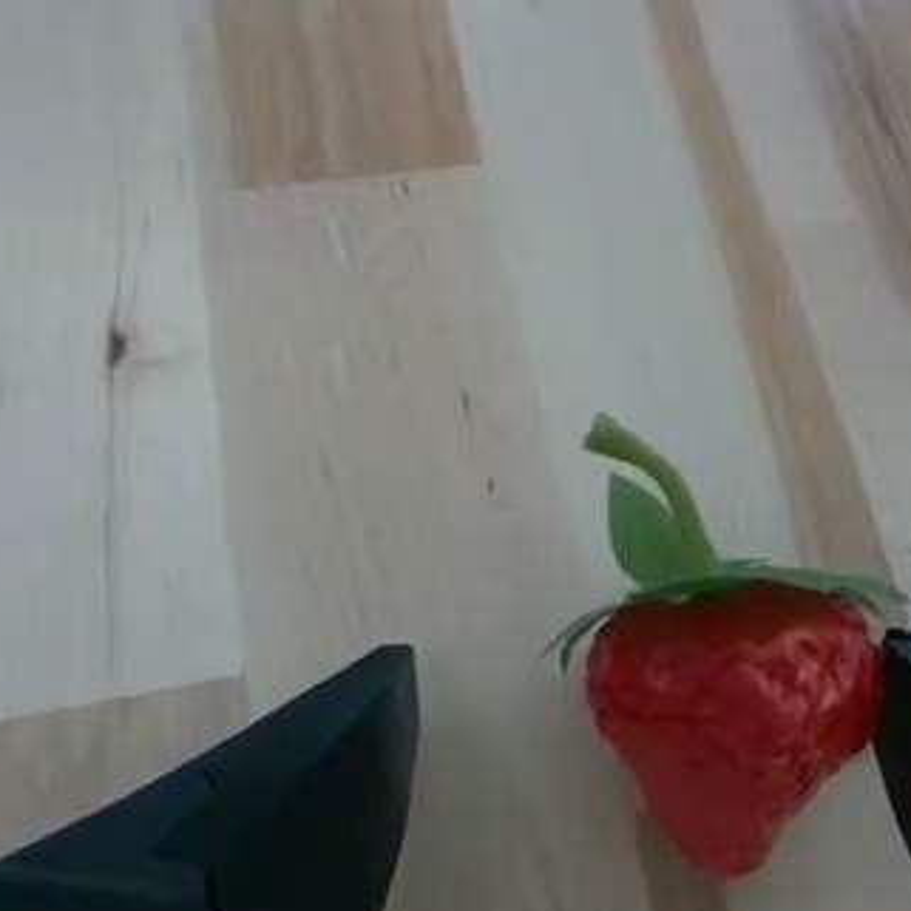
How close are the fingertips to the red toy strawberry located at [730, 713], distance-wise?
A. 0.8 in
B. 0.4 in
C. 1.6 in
A
